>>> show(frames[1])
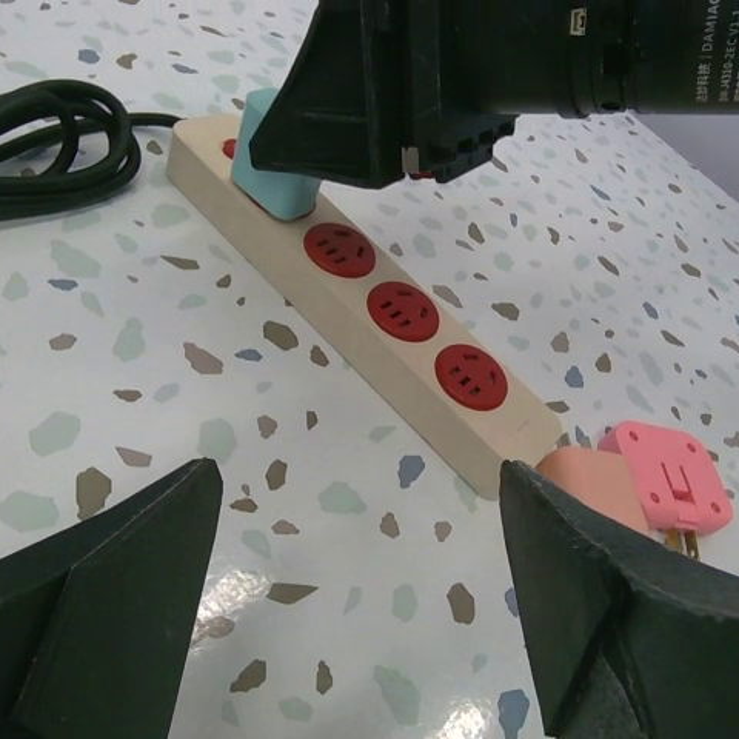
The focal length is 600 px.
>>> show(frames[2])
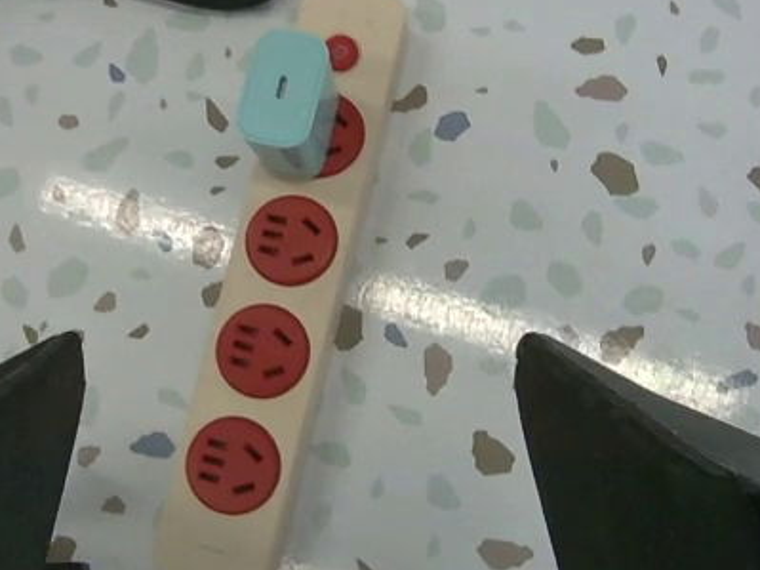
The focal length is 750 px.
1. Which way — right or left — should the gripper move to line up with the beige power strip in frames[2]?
left
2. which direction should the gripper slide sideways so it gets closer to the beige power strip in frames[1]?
right
